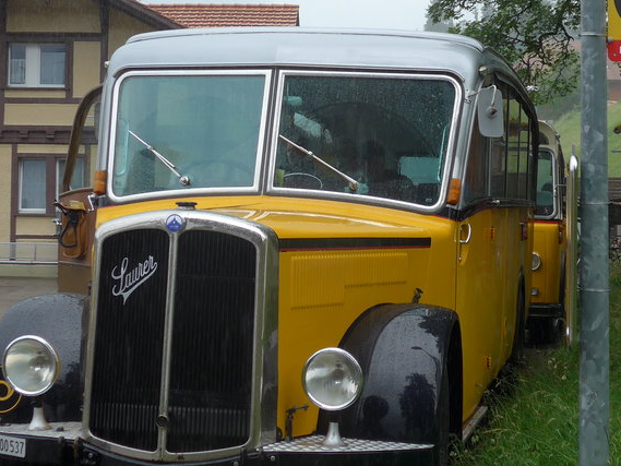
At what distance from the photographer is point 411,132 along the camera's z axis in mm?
6563

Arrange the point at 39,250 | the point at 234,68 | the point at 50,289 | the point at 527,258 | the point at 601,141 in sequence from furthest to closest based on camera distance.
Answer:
the point at 39,250, the point at 50,289, the point at 527,258, the point at 234,68, the point at 601,141

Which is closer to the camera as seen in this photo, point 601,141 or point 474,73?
point 601,141

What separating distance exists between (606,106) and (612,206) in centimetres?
2639

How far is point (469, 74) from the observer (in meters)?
6.73

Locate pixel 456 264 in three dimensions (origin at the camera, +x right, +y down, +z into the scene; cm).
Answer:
(77, 17, 648)

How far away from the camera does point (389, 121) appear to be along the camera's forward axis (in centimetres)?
657

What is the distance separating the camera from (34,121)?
103 ft

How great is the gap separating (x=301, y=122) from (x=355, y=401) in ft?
5.69

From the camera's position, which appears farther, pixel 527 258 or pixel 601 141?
pixel 527 258

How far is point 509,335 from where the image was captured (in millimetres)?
9525

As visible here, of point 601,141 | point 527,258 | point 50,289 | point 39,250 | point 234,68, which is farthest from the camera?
point 39,250

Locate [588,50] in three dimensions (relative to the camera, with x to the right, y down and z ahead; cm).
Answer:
(122, -80, 534)

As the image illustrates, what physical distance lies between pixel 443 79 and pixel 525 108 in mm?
3229

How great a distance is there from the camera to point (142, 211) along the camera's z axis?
6.37 m

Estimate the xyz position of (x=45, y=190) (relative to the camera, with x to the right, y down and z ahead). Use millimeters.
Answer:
(-6745, -1092, 31614)

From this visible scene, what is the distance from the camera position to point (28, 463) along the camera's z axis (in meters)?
6.07

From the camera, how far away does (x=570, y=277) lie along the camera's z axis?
6138 mm

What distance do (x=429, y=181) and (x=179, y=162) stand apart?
1.32 m

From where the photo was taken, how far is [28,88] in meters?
31.5

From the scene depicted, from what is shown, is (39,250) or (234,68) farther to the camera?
(39,250)

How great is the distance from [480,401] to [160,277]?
2963 millimetres

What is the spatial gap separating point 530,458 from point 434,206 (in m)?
1.42
